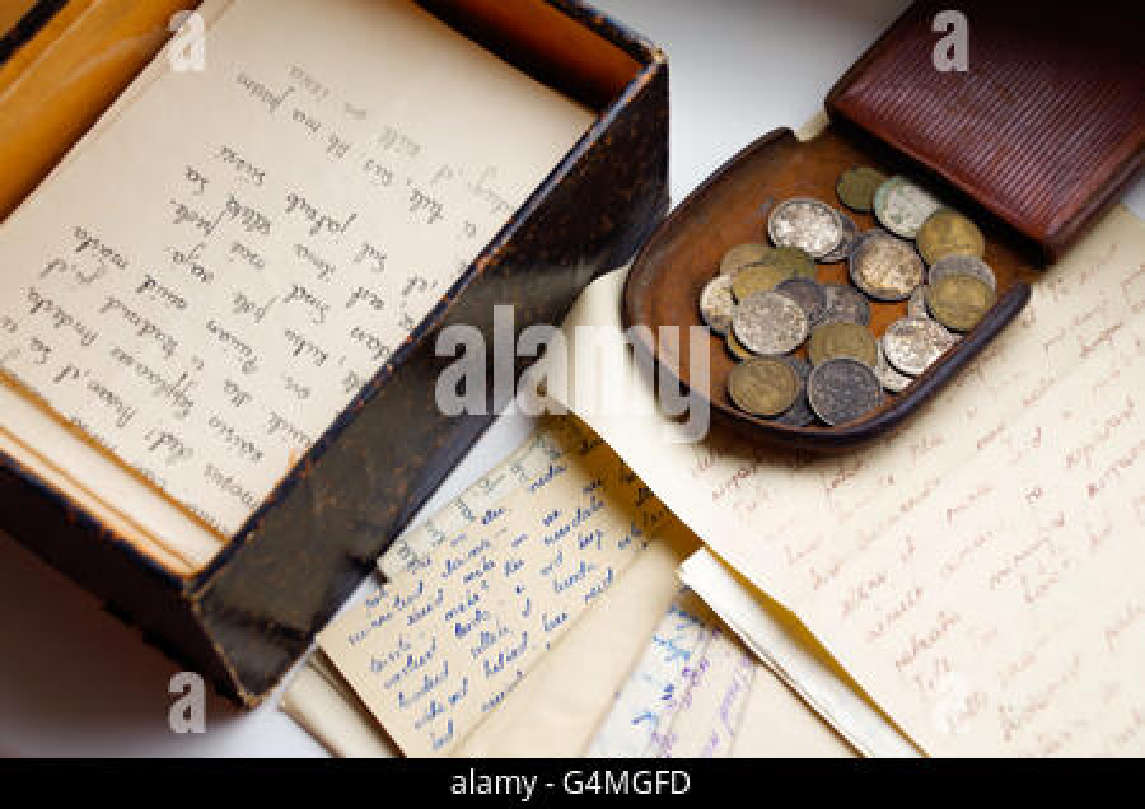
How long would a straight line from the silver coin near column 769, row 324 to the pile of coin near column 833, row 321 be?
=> approx. 16 mm
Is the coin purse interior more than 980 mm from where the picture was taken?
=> nope
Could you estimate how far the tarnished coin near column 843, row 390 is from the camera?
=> approx. 454 mm
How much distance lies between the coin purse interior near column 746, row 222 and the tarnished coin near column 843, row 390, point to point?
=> approx. 55 mm
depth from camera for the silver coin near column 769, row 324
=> approx. 463 mm
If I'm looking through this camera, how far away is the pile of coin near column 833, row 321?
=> approx. 465 mm
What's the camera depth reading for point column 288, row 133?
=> approx. 471 mm
